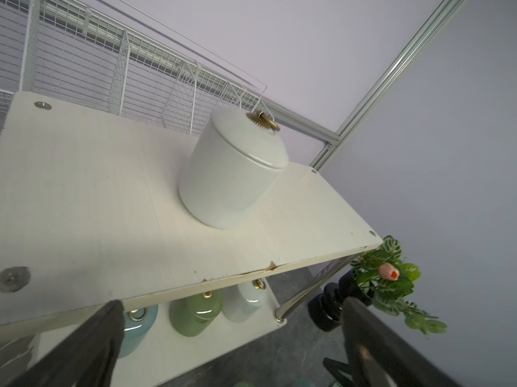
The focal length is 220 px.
Looking at the image, how far left or right of the fingertips is the white canister seen at (239, 159) (m)?
Answer: 0.008 right
What is the projected distance from the fingertips to the white canister seen at (239, 159) along the approach direction (m)? Just the number.
Answer: 0.085
Looking through the gripper camera, what's the vertical distance between the gripper's aim line and the white canister seen at (239, 159) (m)?
Answer: 0.033 up
